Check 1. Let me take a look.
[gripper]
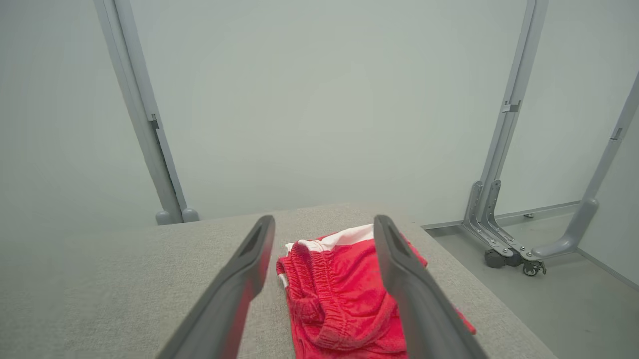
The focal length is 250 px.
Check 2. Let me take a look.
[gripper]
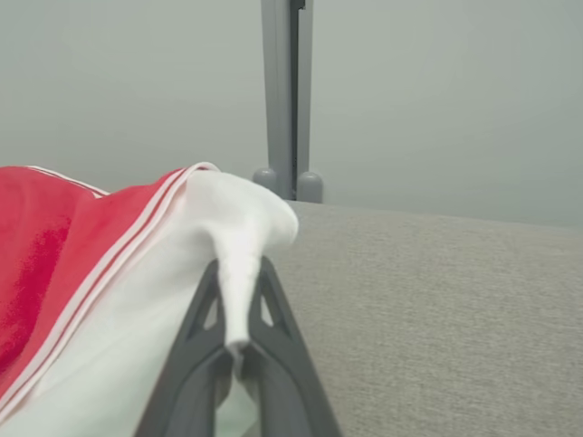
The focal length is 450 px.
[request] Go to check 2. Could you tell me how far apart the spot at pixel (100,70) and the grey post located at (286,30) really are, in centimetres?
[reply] 30.5 centimeters
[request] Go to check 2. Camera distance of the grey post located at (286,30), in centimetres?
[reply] 61.3 centimeters
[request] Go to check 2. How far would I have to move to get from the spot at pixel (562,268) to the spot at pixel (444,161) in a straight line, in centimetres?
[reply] 36.9 centimeters
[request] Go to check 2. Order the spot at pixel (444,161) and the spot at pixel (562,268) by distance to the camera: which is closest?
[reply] the spot at pixel (562,268)
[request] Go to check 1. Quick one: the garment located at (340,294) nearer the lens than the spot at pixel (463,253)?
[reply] yes
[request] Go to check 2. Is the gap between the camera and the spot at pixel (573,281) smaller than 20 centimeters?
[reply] no
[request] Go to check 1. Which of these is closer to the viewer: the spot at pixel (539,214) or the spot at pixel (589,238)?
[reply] the spot at pixel (589,238)
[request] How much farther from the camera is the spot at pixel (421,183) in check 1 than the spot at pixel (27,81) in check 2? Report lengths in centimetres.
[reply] 10.9 centimeters
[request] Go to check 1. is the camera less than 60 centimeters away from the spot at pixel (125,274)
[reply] yes
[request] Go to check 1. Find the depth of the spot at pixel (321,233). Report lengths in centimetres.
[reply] 36.7 centimeters
